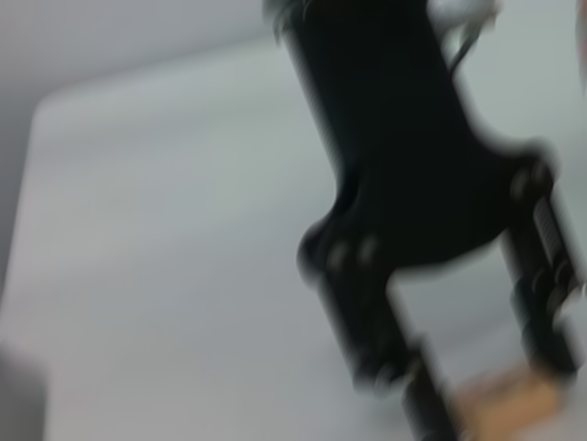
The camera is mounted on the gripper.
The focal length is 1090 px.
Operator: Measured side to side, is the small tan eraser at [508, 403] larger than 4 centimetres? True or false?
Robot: False
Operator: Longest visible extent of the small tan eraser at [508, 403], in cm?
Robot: Approximately 3.5 centimetres
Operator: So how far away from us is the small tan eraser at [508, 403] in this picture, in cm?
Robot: Approximately 36.7 centimetres
